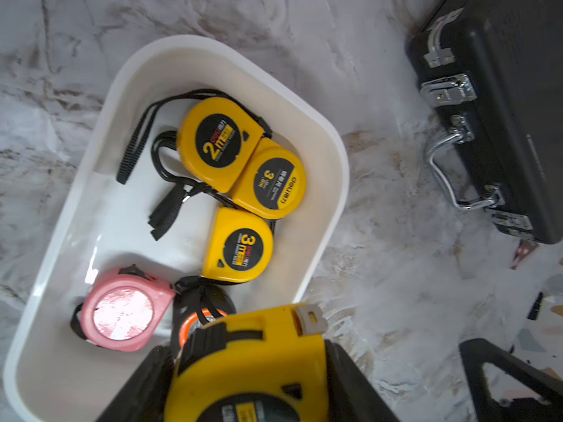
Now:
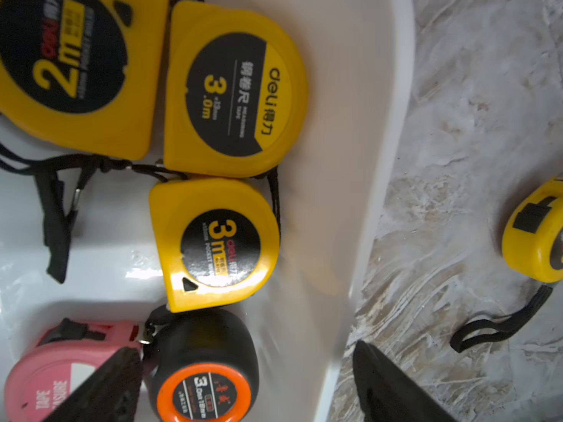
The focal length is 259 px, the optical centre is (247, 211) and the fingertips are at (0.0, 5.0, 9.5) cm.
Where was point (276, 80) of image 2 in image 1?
[293, 182]
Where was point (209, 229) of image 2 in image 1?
[241, 237]
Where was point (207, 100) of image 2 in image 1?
[263, 179]
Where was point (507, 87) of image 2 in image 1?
[388, 218]
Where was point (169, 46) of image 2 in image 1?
[254, 152]
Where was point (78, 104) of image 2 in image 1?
[214, 163]
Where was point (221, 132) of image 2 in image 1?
[264, 195]
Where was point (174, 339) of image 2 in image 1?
[194, 295]
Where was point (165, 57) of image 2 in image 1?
[251, 156]
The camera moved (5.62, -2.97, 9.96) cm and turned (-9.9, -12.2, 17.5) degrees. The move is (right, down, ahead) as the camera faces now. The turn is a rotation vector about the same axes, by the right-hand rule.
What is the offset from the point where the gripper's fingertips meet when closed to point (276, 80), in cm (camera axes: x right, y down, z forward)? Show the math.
Match in image 1: (293, 182)
Lens distortion: small
Without the rotation = (293, 182) rotated by (9.9, 12.2, -17.5) degrees = (336, 110)
Parallax in x = 336 - 276 = 60 px
Pixels from centre = 336 - 247 = 89 px
Depth = (focal length · move right - pixels from centre · move ahead) / parallax = (259 · 5.62 - 89 · 9.96) / 60 = (1455.58 - 886.44) / 60 = 569.14 / 60 = 9.5 cm
Right of the camera ≈ 1.1 cm
Down from the camera ≈ -4.5 cm
From the fingertips = (right, down, depth) - fingertips = (1.1, -4.5, 9.5) - (0.0, 5.0, 9.5) = (1.1, -9.5, 0.0) cm
Between the fingers? no
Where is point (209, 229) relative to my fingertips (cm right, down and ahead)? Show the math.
Match in image 1: (241, 237)
Lens distortion: small
Without the rotation = (241, 237) rotated by (9.9, 12.2, -17.5) degrees = (297, 185)
Parallax in x = 297 - 209 = 88 px
Pixels from centre = 297 - 247 = 50 px
Depth = (focal length · move right - pixels from centre · move ahead) / parallax = (259 · 5.62 - 50 · 9.96) / 88 = (1455.58 - 498) / 88 = 957.58 / 88 = 10.9 cm
Right of the camera = (x - centre x) · depth / focal length = (209 - 247) · 10.9 / 259 = -1.6 cm
Down from the camera = (y - centre y) · depth / focal length = (229 - 211) · 10.9 / 259 = 0.8 cm
From the fingertips = (right, down, depth) - fingertips = (-1.6, 0.8, 10.9) - (0.0, 5.0, 9.5) = (-1.6, -4.2, 1.4) cm
Between the fingers? no
